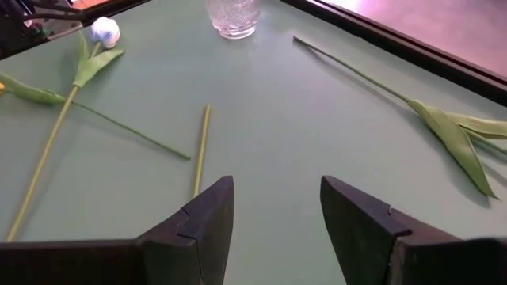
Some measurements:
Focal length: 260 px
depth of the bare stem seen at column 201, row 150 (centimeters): 24.3
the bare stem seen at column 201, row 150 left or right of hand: left
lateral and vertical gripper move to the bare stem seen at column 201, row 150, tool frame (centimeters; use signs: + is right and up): [-6.5, -3.7]
